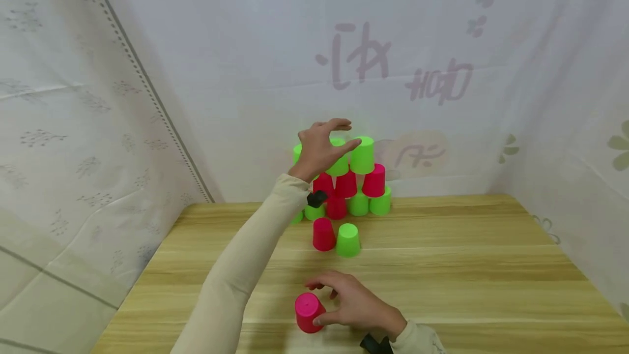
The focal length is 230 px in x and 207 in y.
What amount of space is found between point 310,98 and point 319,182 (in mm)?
222

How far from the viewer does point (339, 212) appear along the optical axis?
65.4 cm

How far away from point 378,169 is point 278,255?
33.6 cm

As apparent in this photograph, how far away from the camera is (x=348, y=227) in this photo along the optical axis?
52.9 centimetres

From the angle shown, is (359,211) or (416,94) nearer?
(416,94)

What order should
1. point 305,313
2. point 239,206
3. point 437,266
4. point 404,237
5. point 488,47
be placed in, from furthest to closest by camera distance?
point 239,206
point 404,237
point 437,266
point 488,47
point 305,313

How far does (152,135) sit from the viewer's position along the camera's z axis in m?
0.56

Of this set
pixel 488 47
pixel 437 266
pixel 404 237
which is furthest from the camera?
pixel 404 237

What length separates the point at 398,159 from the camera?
0.62 meters

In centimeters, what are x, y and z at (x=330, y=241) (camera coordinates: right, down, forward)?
(2.3, 17.8, 56.7)

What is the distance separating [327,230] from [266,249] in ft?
0.80

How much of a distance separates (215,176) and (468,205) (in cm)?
72.1

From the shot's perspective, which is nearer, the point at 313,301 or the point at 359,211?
the point at 313,301

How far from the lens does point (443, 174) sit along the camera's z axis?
0.65 metres

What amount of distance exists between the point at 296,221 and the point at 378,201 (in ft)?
0.77

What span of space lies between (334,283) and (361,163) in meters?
0.29

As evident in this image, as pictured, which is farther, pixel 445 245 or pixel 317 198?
pixel 445 245

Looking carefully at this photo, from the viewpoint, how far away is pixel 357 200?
2.060ft

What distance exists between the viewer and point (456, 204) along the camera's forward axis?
2.167ft

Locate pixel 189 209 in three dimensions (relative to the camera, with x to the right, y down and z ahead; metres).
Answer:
(-0.404, 0.111, 0.703)

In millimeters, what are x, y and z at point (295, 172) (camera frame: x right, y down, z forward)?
(-42, -9, 382)

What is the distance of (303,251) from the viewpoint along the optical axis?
1.861 feet

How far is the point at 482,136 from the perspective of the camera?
0.57 meters
